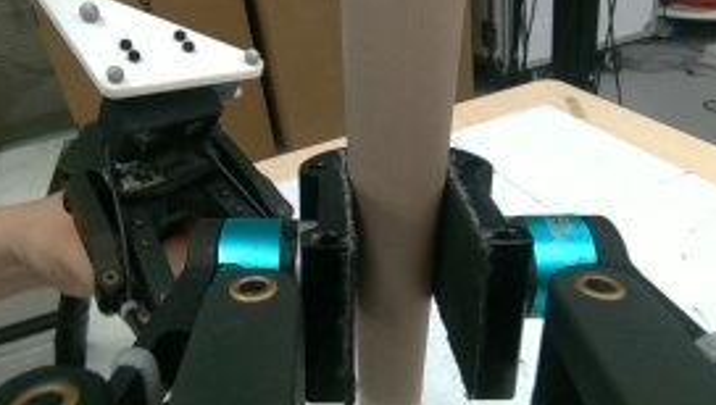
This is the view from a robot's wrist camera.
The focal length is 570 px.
- Can you tell how far the handle at (401, 124) is from the camera? I need it in millimetres. Roughly is fine.
= 83
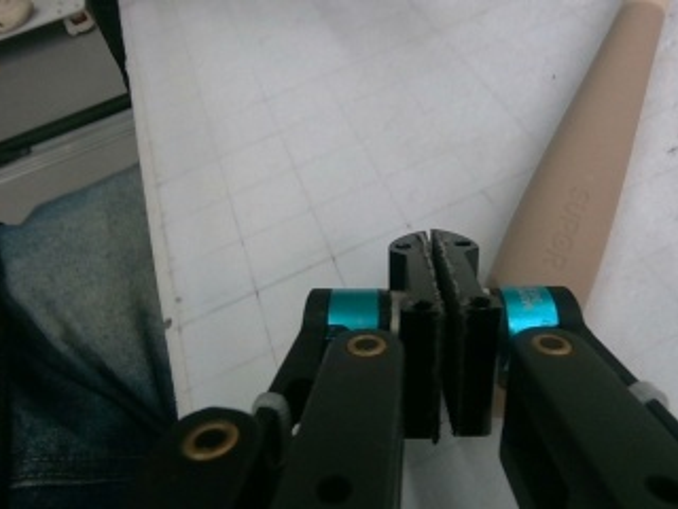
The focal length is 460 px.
- Can you tell how far the surface at (32, 162) is from the camera? I need it in millimetres. Roughly is fine.
= 1318
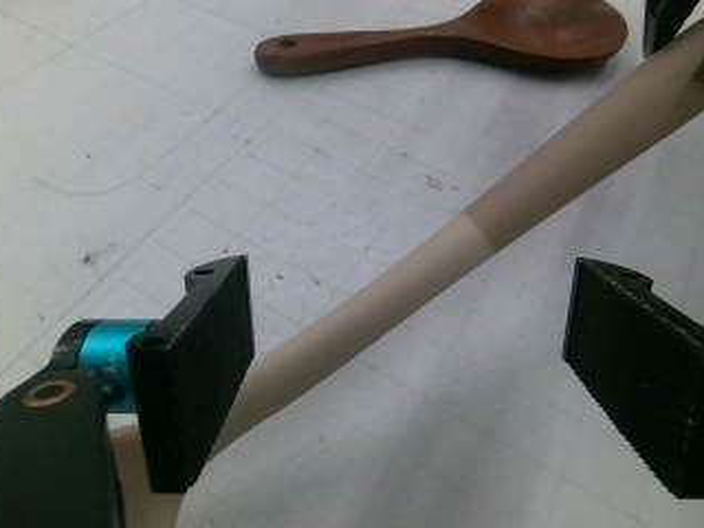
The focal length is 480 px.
- Can you tell how far the dark wooden spoon at (445, 42) is from the camera? I need it in millimetres. Roughly is fine.
= 260
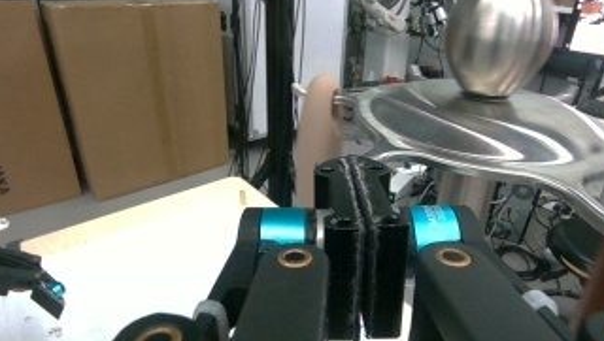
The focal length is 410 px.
- Can you tell how far the surface at (27, 276) is from the camera? I need it in millimetres. Roughly is fine.
= 432
